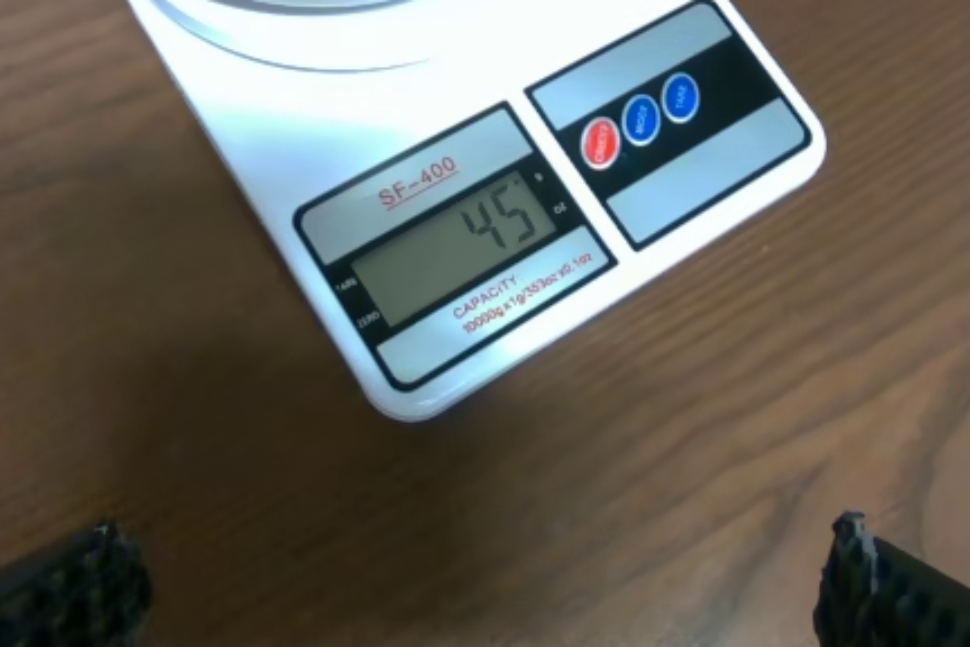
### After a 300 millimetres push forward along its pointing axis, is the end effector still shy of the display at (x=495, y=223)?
nope

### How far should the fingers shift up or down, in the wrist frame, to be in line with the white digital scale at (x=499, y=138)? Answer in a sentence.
On the wrist cam picture, the white digital scale is away from where the fingers aim, vertically, by 29 millimetres up.

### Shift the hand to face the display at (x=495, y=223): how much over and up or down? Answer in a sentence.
Getting the TCP in line with the display at (x=495, y=223) takes 2 millimetres right and 10 millimetres up.

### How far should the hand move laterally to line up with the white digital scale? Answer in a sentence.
The lateral shift required before the jaws line up with the white digital scale is 4 millimetres right.

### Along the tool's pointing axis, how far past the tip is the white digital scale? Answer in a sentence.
Counting only the direction the gripper points, the white digital scale is ahead of the jaw tips by 128 millimetres.

